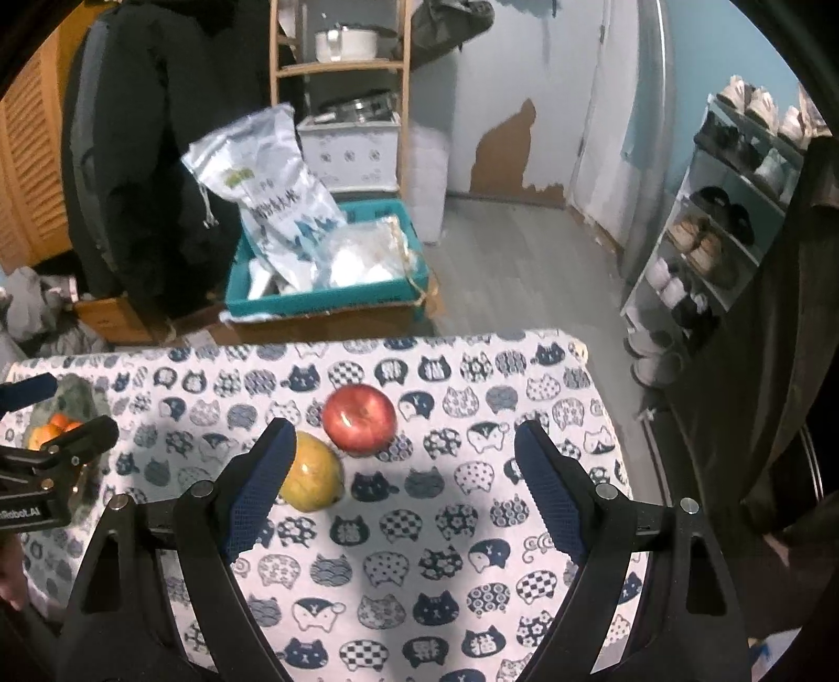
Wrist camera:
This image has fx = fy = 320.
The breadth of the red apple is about 68 millimetres.
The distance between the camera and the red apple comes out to 292 millimetres.
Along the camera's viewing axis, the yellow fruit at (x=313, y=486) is 253 millimetres out.
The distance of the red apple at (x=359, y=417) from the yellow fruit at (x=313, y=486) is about 78 millimetres.
